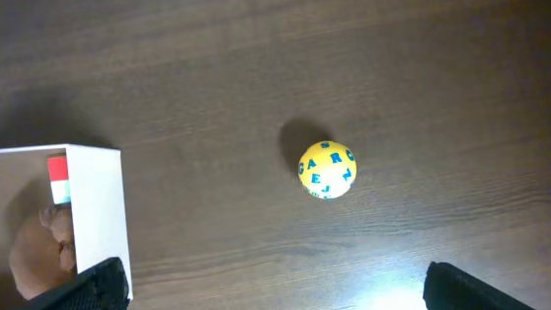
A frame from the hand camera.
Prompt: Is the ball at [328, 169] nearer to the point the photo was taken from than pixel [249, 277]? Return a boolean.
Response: True

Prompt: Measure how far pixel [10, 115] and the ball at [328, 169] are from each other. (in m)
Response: 0.40 metres.

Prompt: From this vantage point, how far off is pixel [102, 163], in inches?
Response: 14 inches.

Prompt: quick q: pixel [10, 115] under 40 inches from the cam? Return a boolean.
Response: True

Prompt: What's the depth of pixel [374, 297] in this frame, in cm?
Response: 40 centimetres.

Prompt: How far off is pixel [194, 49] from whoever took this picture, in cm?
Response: 41 centimetres.

